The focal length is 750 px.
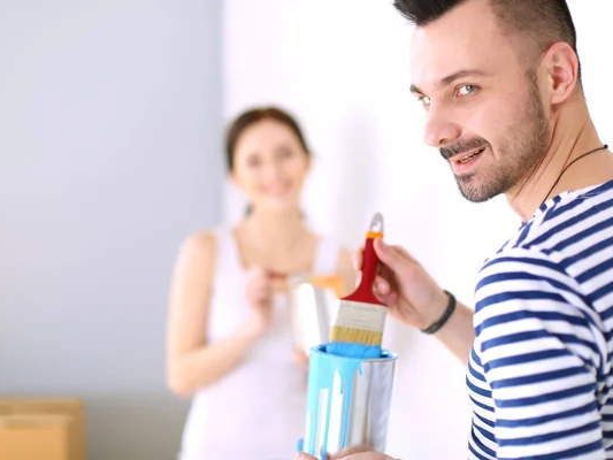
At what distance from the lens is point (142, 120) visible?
199 cm

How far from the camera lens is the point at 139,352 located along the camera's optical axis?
2019 mm

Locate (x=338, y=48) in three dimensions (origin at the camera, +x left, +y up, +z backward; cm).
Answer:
(-6, 33, -135)

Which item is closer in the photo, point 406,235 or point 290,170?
point 406,235

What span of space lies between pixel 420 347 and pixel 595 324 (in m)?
0.59

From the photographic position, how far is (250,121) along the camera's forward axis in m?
1.42

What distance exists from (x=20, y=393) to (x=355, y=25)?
1336 millimetres

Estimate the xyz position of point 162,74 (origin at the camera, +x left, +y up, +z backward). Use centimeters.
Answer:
(39, 42, -200)

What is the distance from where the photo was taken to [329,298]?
1.17m

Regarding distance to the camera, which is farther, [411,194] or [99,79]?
[99,79]

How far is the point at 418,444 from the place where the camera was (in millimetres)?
1082

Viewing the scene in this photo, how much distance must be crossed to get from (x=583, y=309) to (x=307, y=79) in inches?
44.0

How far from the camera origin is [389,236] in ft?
3.96

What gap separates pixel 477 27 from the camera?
1.95 ft

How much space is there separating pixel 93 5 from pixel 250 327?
1.13m

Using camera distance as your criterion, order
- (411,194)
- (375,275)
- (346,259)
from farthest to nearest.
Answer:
(346,259)
(411,194)
(375,275)

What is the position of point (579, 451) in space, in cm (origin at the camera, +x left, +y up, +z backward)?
(-18, -14, -48)

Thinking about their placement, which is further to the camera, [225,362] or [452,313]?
[225,362]

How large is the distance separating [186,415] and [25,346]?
47 cm

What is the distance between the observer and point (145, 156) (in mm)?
1994

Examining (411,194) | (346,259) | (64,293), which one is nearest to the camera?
(411,194)

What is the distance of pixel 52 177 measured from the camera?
194cm

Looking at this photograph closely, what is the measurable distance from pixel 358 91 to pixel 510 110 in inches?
28.6
